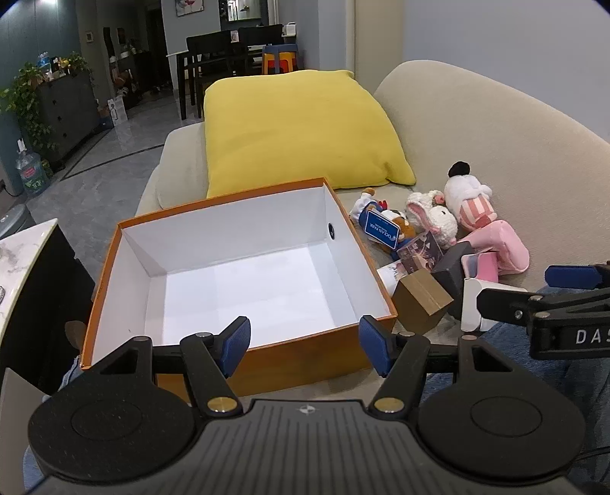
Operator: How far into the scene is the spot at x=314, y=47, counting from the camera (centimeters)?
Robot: 151 cm
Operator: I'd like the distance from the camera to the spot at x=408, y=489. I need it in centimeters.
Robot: 3 cm
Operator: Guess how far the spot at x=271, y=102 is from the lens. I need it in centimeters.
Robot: 45 cm
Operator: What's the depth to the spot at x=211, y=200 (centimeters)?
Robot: 30 cm
